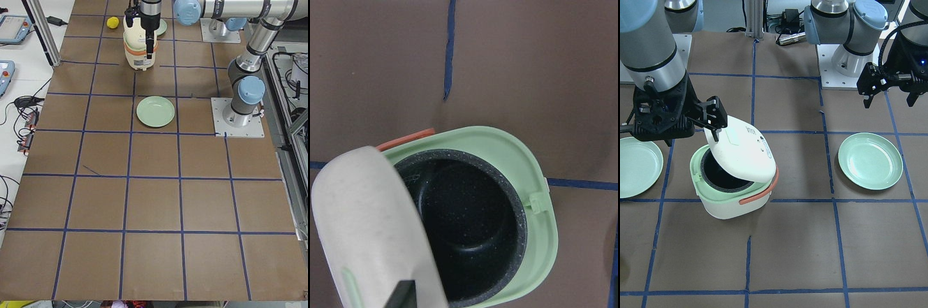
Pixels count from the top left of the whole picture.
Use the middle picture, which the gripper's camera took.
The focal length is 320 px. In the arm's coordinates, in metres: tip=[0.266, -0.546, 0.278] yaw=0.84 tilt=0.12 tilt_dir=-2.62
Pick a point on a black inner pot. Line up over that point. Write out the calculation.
Black inner pot: pixel (465, 223)
Spot straight below the gripper: (519, 230)
Offset right in the image ≈ -0.067 m
Offset up in the image ≈ -0.021 m, ignoring height (the point only appears above the landing spot because of the viewpoint)
Image right, in the arm's axes = (cos(yaw), sin(yaw)) = (cos(0.84), sin(0.84)) = (0.667, 0.745)
Image up, in the arm's axes = (-sin(yaw), cos(yaw)) = (-0.745, 0.667)
Move = offset right × image right + offset up × image up = -0.067 × (0.667, 0.745) + (-0.021) × (-0.745, 0.667) = (-0.029, -0.064) m
Goal = tip + move = (0.266, -0.546) + (-0.029, -0.064) = (0.237, -0.610) m
Length of the move = √((-0.029)² + (-0.064)²) = 0.070 m
Lined up before the move (within 0.02 m)? 0.070 ≥ 0.02, so no
